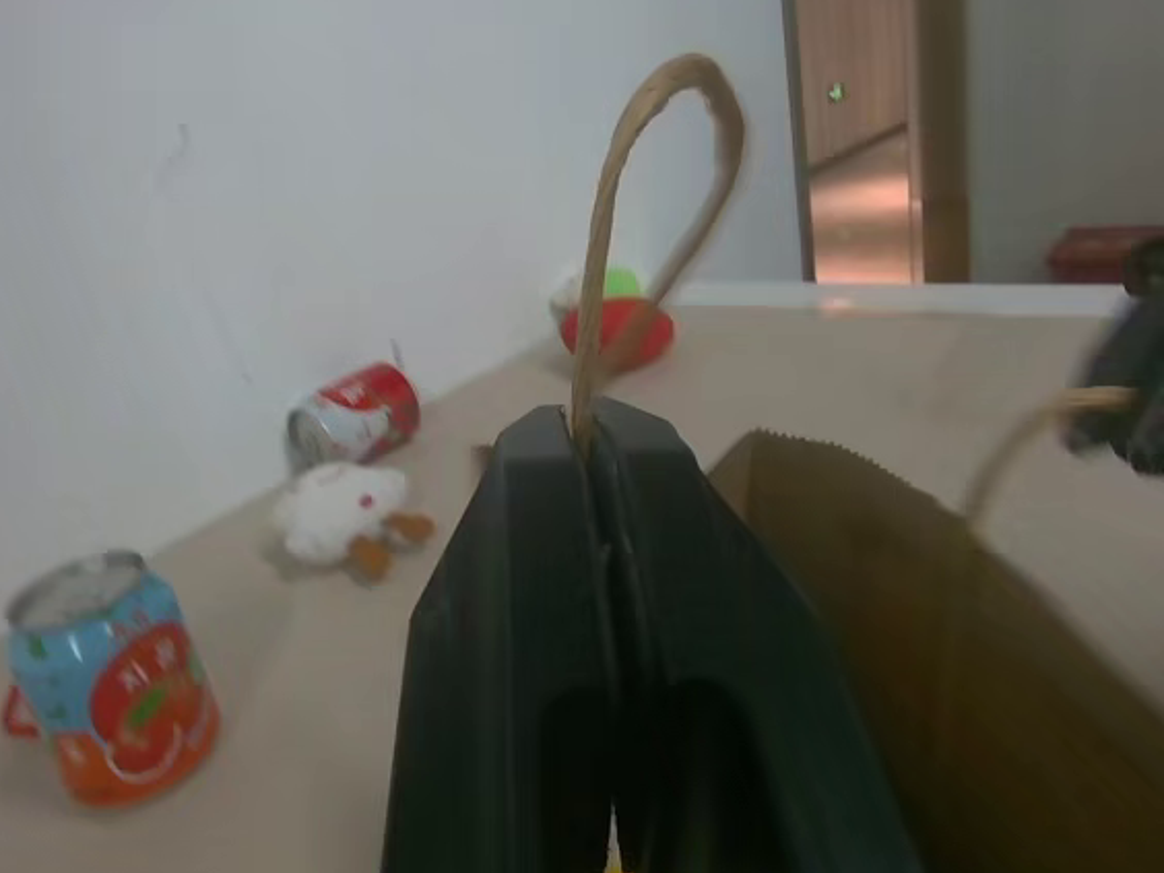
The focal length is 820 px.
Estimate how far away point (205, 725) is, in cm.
36.1
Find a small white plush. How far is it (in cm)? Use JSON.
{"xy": [347, 512], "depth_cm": 49.0}
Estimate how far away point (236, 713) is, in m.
0.383
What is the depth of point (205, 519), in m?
0.589
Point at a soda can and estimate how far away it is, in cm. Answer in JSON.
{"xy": [112, 704], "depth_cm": 33.2}
